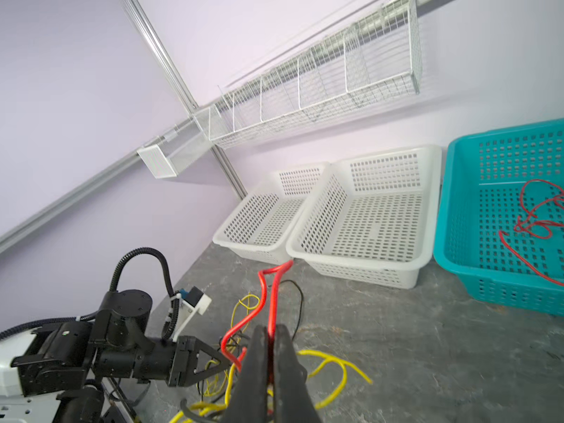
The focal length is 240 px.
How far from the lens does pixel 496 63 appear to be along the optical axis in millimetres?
463

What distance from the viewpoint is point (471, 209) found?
1.667 ft

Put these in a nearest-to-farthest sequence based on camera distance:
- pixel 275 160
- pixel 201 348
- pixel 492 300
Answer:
pixel 492 300 → pixel 201 348 → pixel 275 160

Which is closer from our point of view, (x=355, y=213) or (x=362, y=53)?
(x=362, y=53)

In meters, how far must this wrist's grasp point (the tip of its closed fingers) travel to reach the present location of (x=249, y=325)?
0.485

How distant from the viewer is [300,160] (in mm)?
829

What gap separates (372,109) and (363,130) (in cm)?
5.7

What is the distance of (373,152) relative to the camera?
0.686m

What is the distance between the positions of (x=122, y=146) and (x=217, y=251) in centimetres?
44.5

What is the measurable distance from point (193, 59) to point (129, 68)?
0.684ft

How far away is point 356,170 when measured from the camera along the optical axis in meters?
0.678

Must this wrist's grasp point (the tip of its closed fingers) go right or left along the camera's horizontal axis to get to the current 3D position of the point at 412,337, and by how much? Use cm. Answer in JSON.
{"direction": "right", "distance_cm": 20.8}

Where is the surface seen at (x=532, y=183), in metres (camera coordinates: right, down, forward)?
(0.494, -0.053, 0.497)

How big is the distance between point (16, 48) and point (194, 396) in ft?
2.857

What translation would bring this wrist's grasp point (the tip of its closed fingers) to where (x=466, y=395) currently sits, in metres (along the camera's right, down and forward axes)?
(0.237, 0.168, 0.224)

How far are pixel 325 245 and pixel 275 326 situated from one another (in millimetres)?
504

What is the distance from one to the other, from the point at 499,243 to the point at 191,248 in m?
0.867

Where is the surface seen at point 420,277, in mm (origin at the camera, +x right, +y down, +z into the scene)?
(252, 112, 455)

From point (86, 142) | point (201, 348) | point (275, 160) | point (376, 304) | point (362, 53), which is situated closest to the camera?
point (201, 348)

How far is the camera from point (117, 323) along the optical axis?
0.328 metres

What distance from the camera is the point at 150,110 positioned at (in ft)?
2.588

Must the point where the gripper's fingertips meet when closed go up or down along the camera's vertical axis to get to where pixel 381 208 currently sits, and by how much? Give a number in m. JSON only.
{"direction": "up", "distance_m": 0.057}

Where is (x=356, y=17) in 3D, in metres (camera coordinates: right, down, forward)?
(0.158, -0.386, 0.502)

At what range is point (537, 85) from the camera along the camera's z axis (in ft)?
1.499

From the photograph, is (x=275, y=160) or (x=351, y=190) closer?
(x=351, y=190)

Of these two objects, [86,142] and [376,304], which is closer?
[376,304]

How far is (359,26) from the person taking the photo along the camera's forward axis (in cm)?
49.6
